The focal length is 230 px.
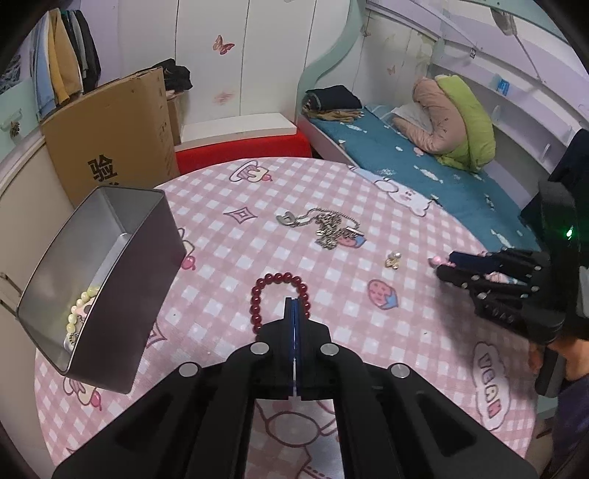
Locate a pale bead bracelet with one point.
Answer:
(79, 310)

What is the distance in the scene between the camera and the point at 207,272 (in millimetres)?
180

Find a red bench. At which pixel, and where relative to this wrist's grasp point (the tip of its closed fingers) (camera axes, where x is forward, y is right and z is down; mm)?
(243, 147), offset (952, -272, -550)

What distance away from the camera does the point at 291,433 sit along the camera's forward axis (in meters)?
0.109

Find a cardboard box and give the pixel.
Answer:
(110,136)

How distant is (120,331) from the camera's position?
104 mm

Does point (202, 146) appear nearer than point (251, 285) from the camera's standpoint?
No

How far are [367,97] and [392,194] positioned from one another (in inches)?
62.54

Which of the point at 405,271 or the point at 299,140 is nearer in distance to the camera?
the point at 405,271

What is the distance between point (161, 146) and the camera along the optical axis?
635mm

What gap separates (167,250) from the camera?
157 mm

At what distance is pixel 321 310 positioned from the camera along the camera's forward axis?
169 mm

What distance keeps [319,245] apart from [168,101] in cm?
107.5

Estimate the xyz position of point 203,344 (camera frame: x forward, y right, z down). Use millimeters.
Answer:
(142, -66, 69)

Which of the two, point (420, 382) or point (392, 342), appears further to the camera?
point (392, 342)

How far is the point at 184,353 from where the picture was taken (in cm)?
13.5

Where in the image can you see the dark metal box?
(107, 280)

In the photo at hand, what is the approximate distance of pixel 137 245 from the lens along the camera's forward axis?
0.389 ft

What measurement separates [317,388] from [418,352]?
0.129 meters

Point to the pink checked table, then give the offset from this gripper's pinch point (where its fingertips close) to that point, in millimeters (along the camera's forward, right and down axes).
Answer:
(368, 206), offset (125, 85, -82)

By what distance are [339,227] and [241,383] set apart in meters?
0.190

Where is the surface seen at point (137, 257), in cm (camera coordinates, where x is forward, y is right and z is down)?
(11.9, -10.1, 0.6)

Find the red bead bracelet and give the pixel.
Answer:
(279, 287)
